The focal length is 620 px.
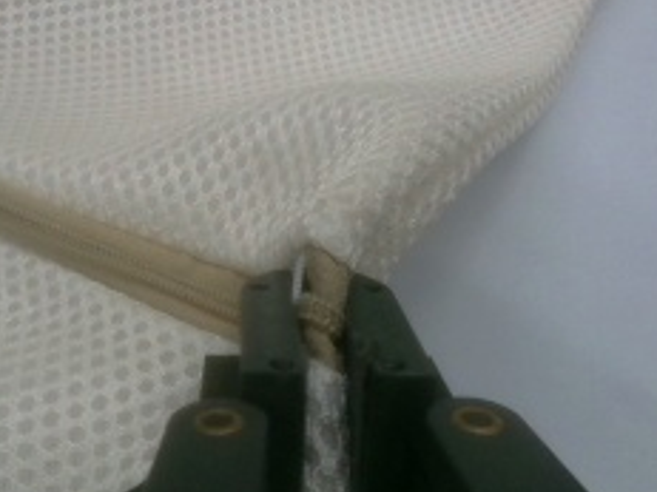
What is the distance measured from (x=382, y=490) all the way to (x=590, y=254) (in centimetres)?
12.5

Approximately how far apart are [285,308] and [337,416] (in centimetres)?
1.8

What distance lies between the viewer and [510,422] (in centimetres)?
7.3

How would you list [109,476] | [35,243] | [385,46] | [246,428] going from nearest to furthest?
[246,428] → [109,476] → [35,243] → [385,46]

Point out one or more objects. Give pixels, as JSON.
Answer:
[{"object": "mesh bag", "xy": [78, 95]}]

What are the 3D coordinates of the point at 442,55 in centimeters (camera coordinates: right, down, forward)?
(3.6, -6.1, 20.9)

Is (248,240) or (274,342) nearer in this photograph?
(274,342)

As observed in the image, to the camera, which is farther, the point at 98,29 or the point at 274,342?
the point at 98,29

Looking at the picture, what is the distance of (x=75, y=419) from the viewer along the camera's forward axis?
11.9 centimetres

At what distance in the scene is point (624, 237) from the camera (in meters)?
0.19

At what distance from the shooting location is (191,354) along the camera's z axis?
131 mm

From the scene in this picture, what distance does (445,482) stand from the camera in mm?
65

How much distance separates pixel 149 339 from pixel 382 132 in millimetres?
72

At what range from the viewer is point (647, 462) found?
15.9cm

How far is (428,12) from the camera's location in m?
0.21

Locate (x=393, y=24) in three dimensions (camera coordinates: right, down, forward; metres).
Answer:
(0.021, -0.073, 0.212)

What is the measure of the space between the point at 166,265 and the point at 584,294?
112 millimetres

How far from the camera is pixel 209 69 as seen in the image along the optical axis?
19.4 centimetres
